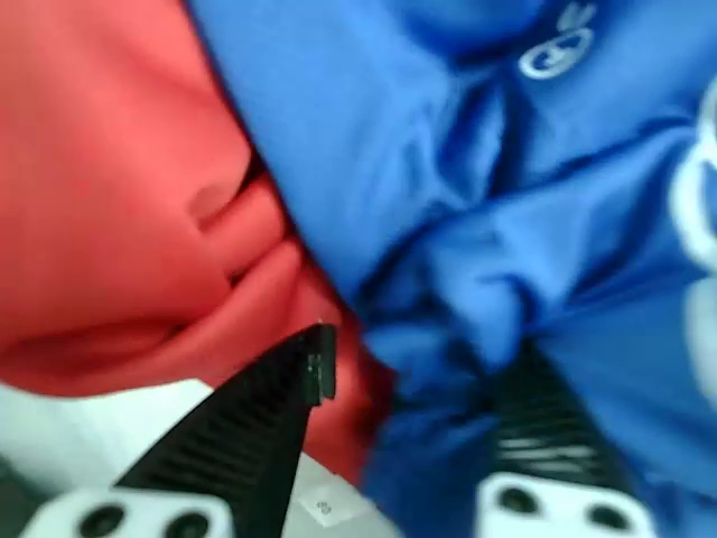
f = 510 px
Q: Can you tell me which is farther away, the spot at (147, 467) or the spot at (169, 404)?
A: The spot at (169, 404)
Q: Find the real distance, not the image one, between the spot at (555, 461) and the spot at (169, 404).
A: 90 mm
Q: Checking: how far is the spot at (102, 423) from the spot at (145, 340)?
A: 30 mm
